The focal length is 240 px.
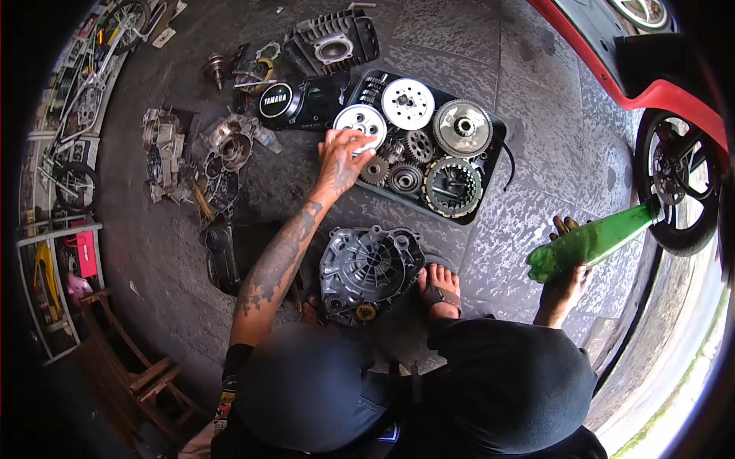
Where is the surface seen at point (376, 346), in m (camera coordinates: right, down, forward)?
(-0.007, 0.314, 0.571)

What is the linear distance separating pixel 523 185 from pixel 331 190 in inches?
17.41

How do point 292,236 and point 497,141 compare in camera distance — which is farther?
point 497,141

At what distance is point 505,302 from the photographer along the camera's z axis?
1.718ft

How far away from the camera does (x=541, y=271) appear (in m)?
0.28

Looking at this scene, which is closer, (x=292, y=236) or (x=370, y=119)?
(x=292, y=236)

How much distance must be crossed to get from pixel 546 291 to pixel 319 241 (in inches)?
18.87

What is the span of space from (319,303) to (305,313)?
0.05 metres

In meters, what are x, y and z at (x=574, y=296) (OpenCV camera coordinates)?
(0.260, 0.090, 0.224)

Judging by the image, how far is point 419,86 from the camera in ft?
1.36

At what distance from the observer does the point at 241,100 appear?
52.0cm

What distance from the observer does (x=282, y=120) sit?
0.51 metres

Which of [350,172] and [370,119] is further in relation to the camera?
[370,119]

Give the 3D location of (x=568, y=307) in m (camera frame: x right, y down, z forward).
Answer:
(0.265, 0.111, 0.236)

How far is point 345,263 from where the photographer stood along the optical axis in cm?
53.2

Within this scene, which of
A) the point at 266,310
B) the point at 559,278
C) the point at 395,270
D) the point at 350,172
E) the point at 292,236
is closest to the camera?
the point at 559,278

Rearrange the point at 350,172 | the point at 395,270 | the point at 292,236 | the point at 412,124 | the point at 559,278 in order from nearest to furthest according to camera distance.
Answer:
1. the point at 559,278
2. the point at 292,236
3. the point at 350,172
4. the point at 412,124
5. the point at 395,270

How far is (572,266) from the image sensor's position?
8.66 inches

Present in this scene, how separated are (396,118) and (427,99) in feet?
0.26

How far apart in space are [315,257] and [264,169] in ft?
0.86

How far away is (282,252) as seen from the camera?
32.3 cm

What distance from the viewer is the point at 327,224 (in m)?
0.55

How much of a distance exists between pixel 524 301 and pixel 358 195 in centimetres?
50.9
